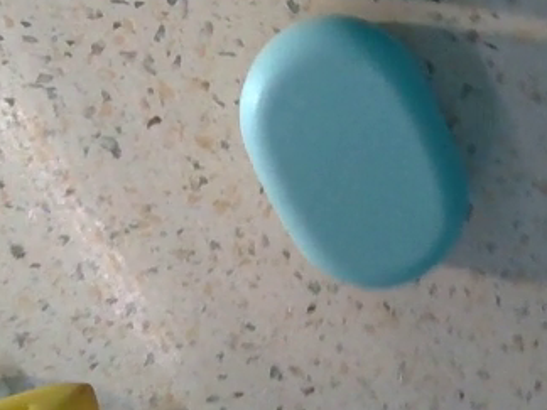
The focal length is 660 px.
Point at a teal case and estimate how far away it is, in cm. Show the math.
Position in the image: (352, 147)
Edges: (294, 25), (412, 279)
Size in the image = √((412 - 294)² + (279 - 25)²) = 280 px
Physical size ≈ 5.7 cm
Distance = focal length · physical size / size in the image = 660 · 5.7 / 280 = 13.4 cm
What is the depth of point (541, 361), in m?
0.173
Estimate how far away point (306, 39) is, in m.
0.125
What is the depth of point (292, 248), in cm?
16.2
